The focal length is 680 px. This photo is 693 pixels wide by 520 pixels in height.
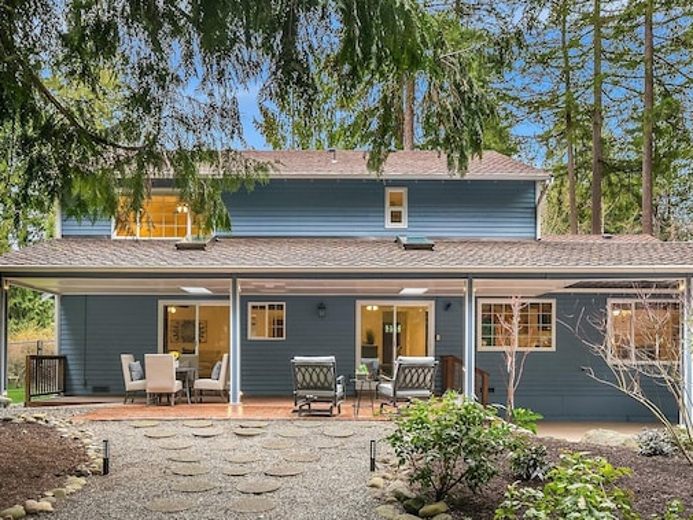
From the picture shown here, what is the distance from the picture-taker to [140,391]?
43.4 feet

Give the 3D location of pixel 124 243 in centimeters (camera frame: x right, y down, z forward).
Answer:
(-438, -32, 1329)

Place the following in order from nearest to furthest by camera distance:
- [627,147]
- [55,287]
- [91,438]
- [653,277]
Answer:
[91,438] < [653,277] < [55,287] < [627,147]

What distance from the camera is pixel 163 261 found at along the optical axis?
36.5 feet

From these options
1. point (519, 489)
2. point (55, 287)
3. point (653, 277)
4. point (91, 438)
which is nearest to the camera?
point (519, 489)

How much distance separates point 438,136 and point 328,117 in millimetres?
924

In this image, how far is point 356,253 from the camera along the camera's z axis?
12.0 meters

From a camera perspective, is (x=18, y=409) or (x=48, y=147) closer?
(x=48, y=147)

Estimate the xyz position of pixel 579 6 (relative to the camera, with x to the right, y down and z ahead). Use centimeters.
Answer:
(665, -723, 1942)

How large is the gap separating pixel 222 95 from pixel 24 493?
3898mm

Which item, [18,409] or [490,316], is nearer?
[18,409]

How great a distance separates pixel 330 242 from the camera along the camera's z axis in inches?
543

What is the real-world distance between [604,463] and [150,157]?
459cm

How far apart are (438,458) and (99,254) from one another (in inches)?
319

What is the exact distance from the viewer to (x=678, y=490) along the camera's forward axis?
19.6 ft

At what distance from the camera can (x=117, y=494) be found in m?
6.17

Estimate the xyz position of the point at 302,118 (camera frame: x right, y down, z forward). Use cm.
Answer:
(-35, -112, 538)

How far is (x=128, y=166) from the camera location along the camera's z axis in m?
6.49

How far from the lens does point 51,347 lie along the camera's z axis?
2018 centimetres

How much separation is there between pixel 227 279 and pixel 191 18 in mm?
6986

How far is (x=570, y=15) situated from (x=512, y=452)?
1699cm

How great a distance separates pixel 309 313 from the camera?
14321mm

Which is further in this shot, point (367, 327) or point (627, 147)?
point (627, 147)
